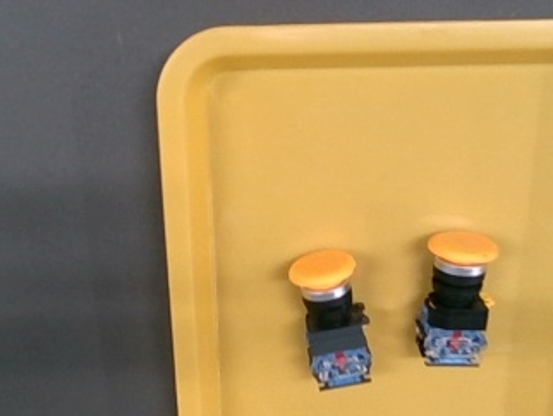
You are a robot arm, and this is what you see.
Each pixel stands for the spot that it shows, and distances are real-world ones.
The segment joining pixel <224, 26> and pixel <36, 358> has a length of 24 cm.
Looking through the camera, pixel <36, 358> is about 42 cm away.
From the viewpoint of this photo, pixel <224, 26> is 37 cm away.
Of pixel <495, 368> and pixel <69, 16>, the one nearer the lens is pixel <69, 16>.
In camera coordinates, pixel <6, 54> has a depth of 37 cm.
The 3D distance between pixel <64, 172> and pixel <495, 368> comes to 30 cm.
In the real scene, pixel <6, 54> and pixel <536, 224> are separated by 32 cm, point to point.
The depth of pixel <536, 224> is 41 cm.
